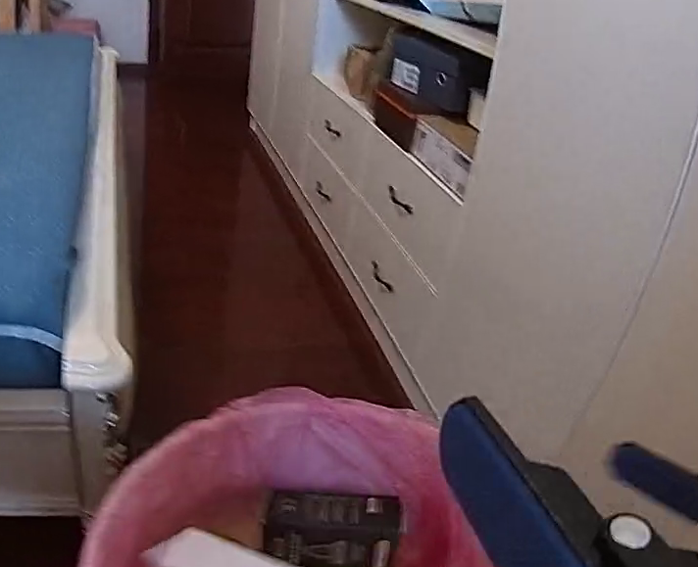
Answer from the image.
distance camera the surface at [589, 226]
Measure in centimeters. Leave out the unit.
83.7

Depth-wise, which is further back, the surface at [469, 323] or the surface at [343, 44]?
surface at [343, 44]

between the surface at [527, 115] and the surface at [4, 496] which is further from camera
surface at [527, 115]

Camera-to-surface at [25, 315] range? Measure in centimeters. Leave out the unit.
64.6

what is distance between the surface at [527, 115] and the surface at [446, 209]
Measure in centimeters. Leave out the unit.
31.8

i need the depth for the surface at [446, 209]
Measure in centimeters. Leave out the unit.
122.8

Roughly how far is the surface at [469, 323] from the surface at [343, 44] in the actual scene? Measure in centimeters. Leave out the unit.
116.9

